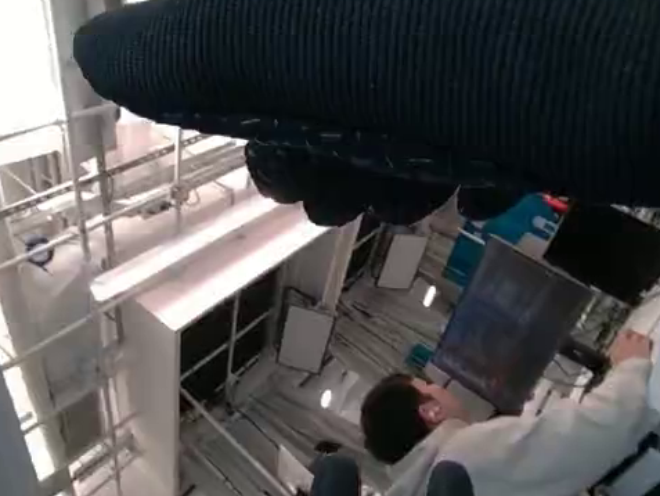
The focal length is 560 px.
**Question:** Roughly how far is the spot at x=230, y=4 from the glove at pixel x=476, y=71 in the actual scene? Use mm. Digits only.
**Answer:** 34

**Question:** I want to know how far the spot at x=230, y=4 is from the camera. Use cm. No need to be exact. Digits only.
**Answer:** 7

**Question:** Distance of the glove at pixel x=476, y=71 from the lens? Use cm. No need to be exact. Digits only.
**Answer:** 6

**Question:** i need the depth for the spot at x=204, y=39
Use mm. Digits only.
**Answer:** 76

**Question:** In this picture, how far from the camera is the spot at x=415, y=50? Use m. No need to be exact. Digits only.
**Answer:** 0.07

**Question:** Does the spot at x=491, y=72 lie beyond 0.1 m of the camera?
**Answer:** No

